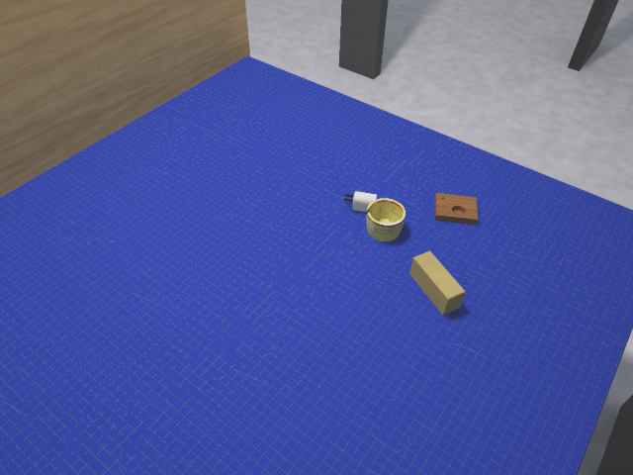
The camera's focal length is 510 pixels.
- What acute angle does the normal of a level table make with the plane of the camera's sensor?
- 47°
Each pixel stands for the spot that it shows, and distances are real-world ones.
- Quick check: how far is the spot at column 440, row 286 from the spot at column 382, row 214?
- 21.4 centimetres
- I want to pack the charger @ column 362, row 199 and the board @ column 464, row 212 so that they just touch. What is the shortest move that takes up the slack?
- 11.5 centimetres
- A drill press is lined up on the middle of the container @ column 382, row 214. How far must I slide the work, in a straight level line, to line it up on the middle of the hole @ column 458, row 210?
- 15.1 centimetres
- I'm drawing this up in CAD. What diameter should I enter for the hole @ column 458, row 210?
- 2.6 centimetres
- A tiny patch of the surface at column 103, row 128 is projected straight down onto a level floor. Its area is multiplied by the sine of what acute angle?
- 0°
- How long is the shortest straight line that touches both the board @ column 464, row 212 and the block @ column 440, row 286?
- 12.3 centimetres
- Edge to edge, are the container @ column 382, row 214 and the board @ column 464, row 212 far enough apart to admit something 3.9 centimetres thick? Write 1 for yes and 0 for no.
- 1
